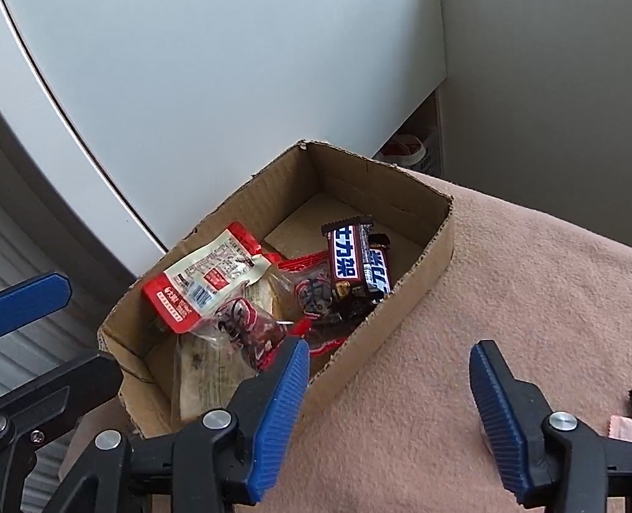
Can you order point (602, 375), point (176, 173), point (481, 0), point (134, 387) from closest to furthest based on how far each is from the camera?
point (602, 375) → point (134, 387) → point (176, 173) → point (481, 0)

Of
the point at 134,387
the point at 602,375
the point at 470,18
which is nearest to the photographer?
the point at 602,375

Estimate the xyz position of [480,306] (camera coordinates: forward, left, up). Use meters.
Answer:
(0.255, -0.117, -0.037)

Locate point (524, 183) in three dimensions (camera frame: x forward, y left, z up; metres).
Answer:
(0.735, -0.450, 0.162)

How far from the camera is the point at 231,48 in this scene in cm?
32.0

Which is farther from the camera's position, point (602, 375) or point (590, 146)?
point (590, 146)

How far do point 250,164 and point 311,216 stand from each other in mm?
105

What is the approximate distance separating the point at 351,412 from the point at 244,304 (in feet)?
0.333

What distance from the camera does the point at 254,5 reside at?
0.313 m

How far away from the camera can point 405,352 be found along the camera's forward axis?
0.254m

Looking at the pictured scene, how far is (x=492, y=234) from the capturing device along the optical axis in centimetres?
28.5

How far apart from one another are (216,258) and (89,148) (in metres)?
0.139

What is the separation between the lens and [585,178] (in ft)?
2.021

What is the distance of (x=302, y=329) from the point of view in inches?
8.52

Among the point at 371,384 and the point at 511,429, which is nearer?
the point at 511,429

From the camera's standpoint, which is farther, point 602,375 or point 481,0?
point 481,0

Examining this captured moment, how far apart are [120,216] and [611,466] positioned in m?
0.342

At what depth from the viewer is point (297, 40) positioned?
0.375 meters

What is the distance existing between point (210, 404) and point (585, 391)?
0.243 metres

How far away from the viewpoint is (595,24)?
1.285 feet

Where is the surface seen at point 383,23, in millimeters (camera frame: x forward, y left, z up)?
(469, -84, 334)

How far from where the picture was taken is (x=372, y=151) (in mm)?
579

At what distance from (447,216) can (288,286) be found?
0.126m
